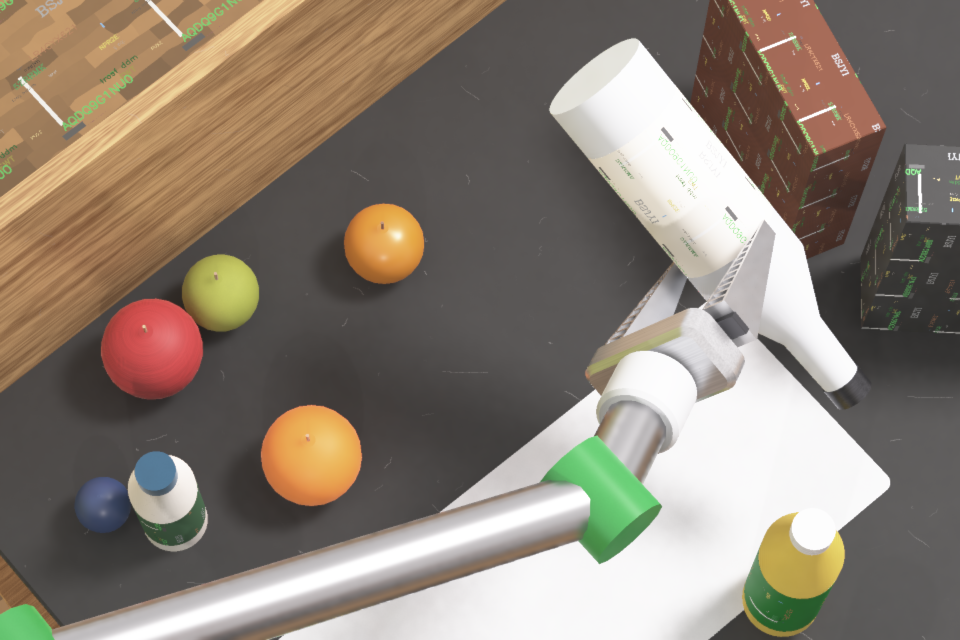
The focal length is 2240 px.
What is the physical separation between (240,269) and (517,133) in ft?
0.880

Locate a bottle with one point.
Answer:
(793,572)

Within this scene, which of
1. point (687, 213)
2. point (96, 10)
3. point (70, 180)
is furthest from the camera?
point (96, 10)

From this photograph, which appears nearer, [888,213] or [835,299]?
[888,213]

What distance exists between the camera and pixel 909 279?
1698 millimetres

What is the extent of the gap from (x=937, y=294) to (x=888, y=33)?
0.285 metres

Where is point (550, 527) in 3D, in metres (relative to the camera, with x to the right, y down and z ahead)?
(0.042, 0.122, 1.319)

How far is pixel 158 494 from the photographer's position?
162.4 centimetres

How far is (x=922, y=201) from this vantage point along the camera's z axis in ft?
5.290

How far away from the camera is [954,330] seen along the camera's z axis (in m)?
1.784

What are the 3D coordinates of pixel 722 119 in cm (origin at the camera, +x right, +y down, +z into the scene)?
(19.5, -16.1, 180.0)

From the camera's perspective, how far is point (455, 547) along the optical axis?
129.1 cm

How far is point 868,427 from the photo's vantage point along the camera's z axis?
69.34 inches

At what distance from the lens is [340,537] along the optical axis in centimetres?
172.5

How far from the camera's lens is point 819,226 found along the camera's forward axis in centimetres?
176.0

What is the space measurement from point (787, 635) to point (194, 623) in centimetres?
61.6

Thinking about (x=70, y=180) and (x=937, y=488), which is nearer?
(x=70, y=180)

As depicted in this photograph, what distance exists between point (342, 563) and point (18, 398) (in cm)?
58.6
